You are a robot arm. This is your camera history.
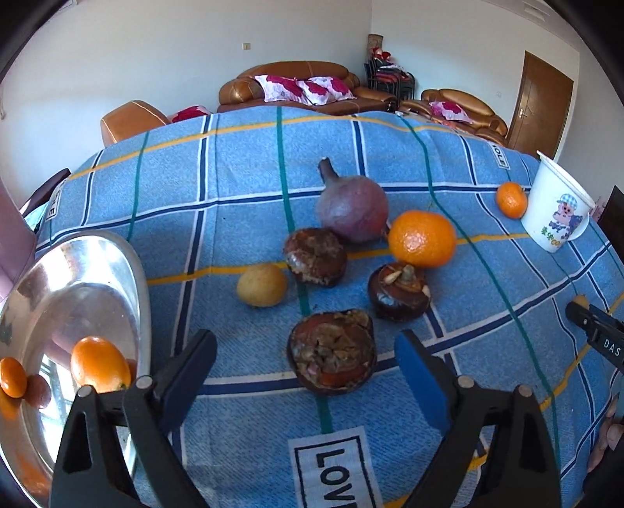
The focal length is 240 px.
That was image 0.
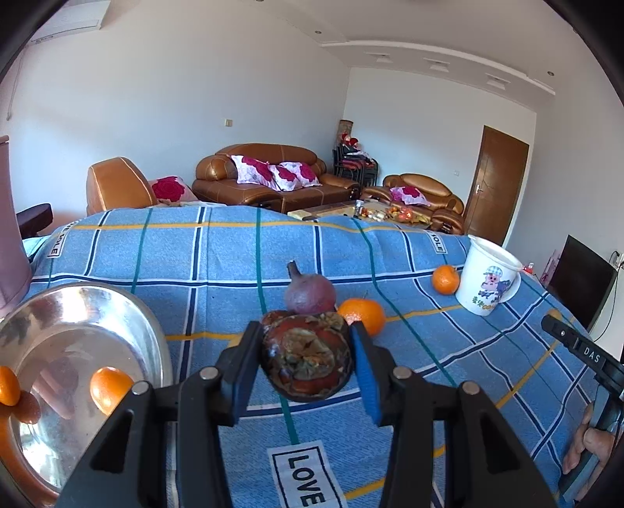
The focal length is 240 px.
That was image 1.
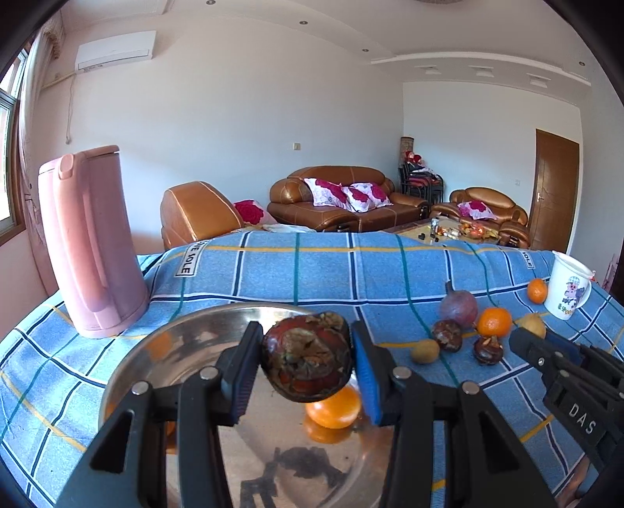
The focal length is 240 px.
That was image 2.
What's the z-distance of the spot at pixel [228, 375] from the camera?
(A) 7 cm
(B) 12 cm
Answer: A
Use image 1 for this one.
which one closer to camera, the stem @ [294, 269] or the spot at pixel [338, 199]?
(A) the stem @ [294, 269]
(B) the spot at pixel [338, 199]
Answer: A
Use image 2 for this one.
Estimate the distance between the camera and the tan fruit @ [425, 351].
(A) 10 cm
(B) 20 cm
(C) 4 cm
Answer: B
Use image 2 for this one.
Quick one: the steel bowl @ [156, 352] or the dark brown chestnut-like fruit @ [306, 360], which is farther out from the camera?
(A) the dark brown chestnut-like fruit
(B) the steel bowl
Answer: B
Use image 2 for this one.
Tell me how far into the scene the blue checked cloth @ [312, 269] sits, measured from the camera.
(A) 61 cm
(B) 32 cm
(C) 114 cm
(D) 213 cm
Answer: B
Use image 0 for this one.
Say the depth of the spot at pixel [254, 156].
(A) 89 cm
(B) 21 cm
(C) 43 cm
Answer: B
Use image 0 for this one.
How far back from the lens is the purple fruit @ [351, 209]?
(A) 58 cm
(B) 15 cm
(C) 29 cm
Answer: B
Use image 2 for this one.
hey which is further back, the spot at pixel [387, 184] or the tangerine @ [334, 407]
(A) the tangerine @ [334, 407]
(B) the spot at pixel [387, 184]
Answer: B
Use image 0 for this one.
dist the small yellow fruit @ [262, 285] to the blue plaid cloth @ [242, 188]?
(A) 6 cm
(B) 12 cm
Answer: B
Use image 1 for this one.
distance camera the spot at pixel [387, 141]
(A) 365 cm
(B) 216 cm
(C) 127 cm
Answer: A
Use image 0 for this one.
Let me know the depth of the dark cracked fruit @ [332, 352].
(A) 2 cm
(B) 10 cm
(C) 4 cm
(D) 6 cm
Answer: B
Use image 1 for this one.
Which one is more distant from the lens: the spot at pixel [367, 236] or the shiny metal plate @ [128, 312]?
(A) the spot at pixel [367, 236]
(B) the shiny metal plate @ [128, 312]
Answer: A
